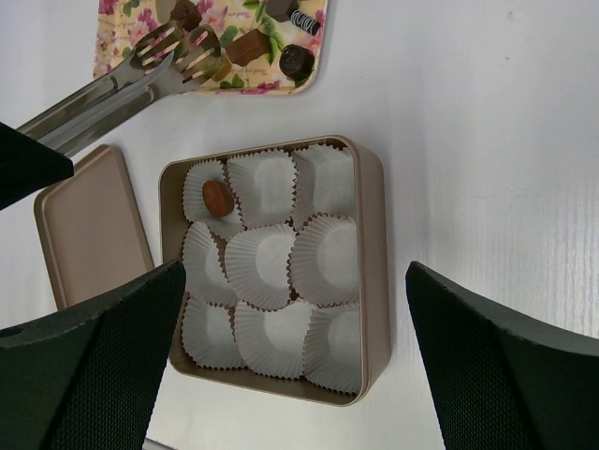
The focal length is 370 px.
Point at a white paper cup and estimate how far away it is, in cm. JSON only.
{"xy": [331, 344], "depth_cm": 29.8}
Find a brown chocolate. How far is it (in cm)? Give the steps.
Position in the image: (248, 47)
Edges: (230, 58), (267, 36)
Apparent span = √((267 − 230)² + (58 − 36)²) = 43 px
True span ≈ 3.8 cm
Distance from the camera = focal length × true span ÷ apparent span = 370 × 3.8 ÷ 43 = 32.7 cm
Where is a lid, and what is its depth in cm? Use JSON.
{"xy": [92, 236], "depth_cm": 45.7}
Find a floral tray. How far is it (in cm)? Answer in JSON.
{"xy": [125, 21], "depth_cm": 41.3}
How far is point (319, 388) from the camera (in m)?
0.272
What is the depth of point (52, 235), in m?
0.499
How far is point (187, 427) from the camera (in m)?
0.387
